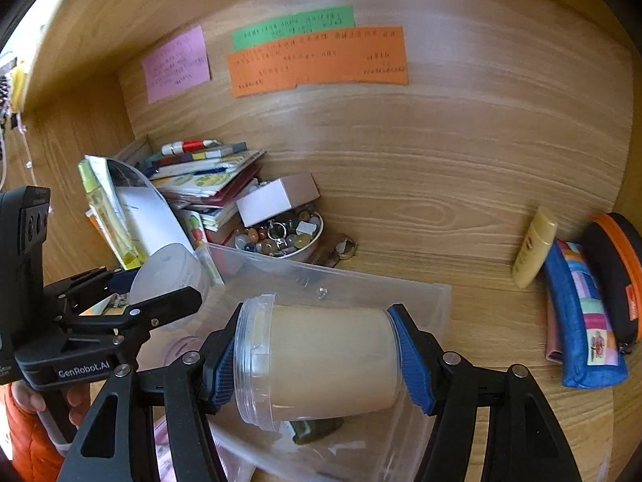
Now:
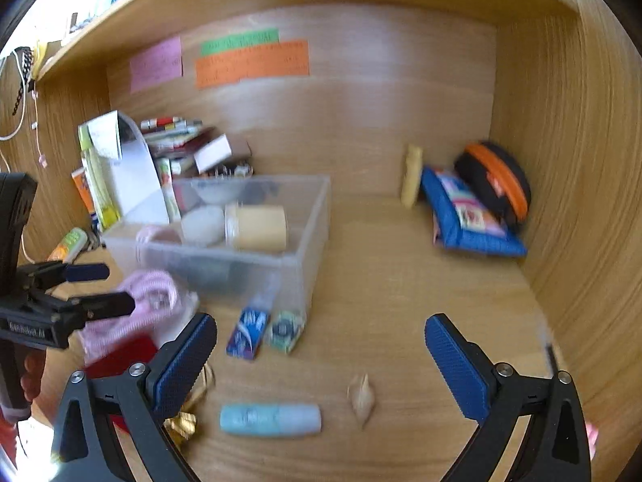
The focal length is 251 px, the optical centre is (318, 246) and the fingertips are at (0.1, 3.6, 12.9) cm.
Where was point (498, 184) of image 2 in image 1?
[634, 302]
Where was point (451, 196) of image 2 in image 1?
[583, 307]
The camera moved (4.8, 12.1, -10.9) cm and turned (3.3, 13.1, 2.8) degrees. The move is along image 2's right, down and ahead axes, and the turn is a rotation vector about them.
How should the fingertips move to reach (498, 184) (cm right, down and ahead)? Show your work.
Match in image 1: (634, 302)
Lens distortion: too large to triangulate
Depth by eye ~ 24.2 cm
Right of the camera ~ 21.9 cm
Down from the camera ~ -7.5 cm
Offset = (right, down, depth) - fingertips = (21.9, -7.5, 24.2) - (0.1, 3.6, 12.9) = (21.8, -11.1, 11.3) cm
If I closed now, would that point be between the fingertips? no
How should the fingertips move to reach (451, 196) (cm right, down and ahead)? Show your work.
Match in image 1: (583, 307)
Lens distortion: too large to triangulate
Depth by eye ~ 28.9 cm
Right of the camera ~ 17.2 cm
Down from the camera ~ -6.5 cm
Offset = (right, down, depth) - fingertips = (17.2, -6.5, 28.9) - (0.1, 3.6, 12.9) = (17.1, -10.1, 16.0) cm
If I closed now, would that point be between the fingertips? no
